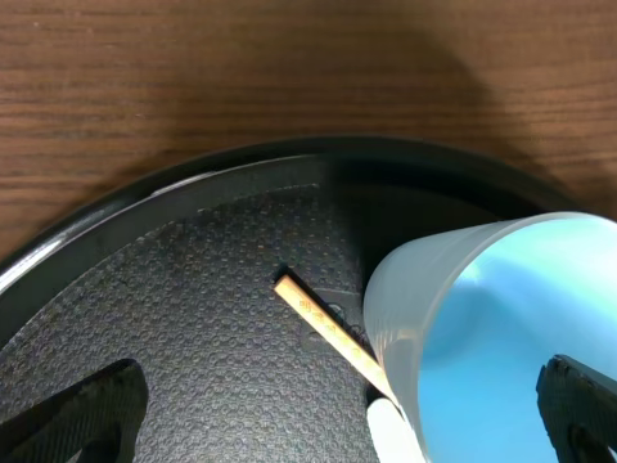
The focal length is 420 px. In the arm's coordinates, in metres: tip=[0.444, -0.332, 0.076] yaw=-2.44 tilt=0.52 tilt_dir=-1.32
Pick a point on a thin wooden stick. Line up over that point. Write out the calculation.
Thin wooden stick: pixel (291, 291)
Going straight down, the gripper lands at: (297, 318)
Gap right in the image ≈ -0.002 m
Gap up in the image ≈ 0.011 m
Image right, in the arm's axes = (cos(yaw), sin(yaw)) = (cos(-2.44), sin(-2.44)) = (-0.764, -0.645)
Image up, in the arm's axes = (-sin(yaw), cos(yaw)) = (0.645, -0.764)
Move = gap right × image right + gap up × image up = -0.002 × (-0.764, -0.645) + 0.011 × (0.645, -0.764) = (0.009, -0.007) m
Goal = tip + move = (0.444, -0.332) + (0.009, -0.007) = (0.453, -0.339) m
Distance to move = √(0.009² + (-0.007)²) = 0.011 m
Lined up before the move (within 0.02 m)? 0.011 < 0.02, so yes
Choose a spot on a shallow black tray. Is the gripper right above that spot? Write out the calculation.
Shallow black tray: pixel (139, 283)
Going straight down, the gripper lands at: (297, 318)
Gap right in the image ≈ -0.059 m
Gap up in the image ≈ 0.014 m
Image right, in the arm's axes = (cos(yaw), sin(yaw)) = (cos(-2.44), sin(-2.44)) = (-0.764, -0.645)
Image up, in the arm's axes = (-sin(yaw), cos(yaw)) = (0.645, -0.764)
Move = gap right × image right + gap up × image up = -0.059 × (-0.764, -0.645) + 0.014 × (0.645, -0.764) = (0.054, 0.027) m
Goal = tip + move = (0.444, -0.332) + (0.054, 0.027) = (0.498, -0.305) m
Distance to move = √(0.054² + 0.027²) = 0.060 m
Lined up (within 0.02 m)? 0.060 ≥ 0.02, so no
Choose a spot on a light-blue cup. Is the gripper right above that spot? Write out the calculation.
Light-blue cup: pixel (499, 295)
Going straight down, the gripper lands at: (297, 318)
Gap right in the image ≈ 0.074 m
Gap up in the image ≈ 0.011 m
Image right, in the arm's axes = (cos(yaw), sin(yaw)) = (cos(-2.44), sin(-2.44)) = (-0.764, -0.645)
Image up, in the arm's axes = (-sin(yaw), cos(yaw)) = (0.645, -0.764)
Move = gap right × image right + gap up × image up = 0.074 × (-0.764, -0.645) + 0.011 × (0.645, -0.764) = (-0.049, -0.056) m
Goal = tip + move = (0.444, -0.332) + (-0.049, -0.056) = (0.395, -0.388) m
Distance to move = √((-0.049)² + (-0.056)²) = 0.074 m
Lined up (within 0.02 m)? 0.074 ≥ 0.02, so no
